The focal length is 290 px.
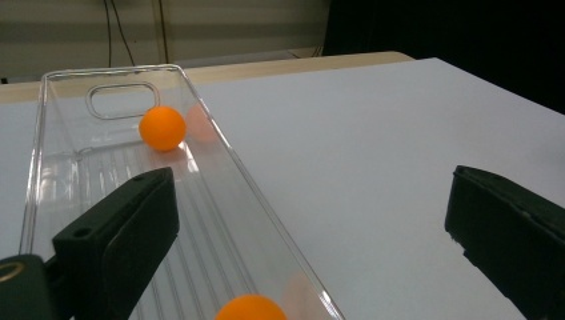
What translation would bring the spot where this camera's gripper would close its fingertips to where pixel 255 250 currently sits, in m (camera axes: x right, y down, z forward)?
(-0.029, 0.057, 0.094)

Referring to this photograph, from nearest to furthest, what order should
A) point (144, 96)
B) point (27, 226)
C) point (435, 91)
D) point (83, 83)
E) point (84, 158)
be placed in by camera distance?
1. point (27, 226)
2. point (83, 83)
3. point (84, 158)
4. point (144, 96)
5. point (435, 91)

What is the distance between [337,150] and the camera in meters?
0.319

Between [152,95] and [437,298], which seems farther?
[152,95]

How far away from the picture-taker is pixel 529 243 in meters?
0.060

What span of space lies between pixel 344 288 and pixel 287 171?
0.120 meters

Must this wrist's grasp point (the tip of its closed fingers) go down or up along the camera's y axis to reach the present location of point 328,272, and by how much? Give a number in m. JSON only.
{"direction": "down", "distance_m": 0.071}

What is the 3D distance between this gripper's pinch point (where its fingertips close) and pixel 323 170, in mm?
177

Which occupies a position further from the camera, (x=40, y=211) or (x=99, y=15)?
(x=99, y=15)

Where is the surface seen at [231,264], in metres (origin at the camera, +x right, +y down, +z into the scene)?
(-0.035, 0.071, 0.196)

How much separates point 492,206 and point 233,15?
160.5 cm

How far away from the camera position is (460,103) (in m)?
0.465

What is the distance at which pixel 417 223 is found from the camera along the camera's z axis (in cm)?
25.0

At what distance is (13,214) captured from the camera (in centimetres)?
20.5

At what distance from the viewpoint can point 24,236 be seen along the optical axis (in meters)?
0.116

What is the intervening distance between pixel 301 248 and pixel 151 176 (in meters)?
0.157

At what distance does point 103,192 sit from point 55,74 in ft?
0.313

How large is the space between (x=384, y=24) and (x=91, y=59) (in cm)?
132.4

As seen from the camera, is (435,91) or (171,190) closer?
(171,190)

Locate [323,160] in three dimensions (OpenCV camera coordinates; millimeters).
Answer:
(42, 0, 300)

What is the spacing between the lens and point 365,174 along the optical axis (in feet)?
0.960

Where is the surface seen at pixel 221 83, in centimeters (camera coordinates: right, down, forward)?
(-8.4, -10.6, 39.8)

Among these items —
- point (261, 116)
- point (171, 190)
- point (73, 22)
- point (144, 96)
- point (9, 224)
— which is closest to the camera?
point (171, 190)

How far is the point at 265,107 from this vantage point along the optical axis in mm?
368

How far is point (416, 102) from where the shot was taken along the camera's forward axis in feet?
1.457

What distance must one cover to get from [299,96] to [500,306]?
30.5cm

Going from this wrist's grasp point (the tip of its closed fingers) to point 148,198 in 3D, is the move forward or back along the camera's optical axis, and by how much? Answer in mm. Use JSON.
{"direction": "back", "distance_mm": 43}
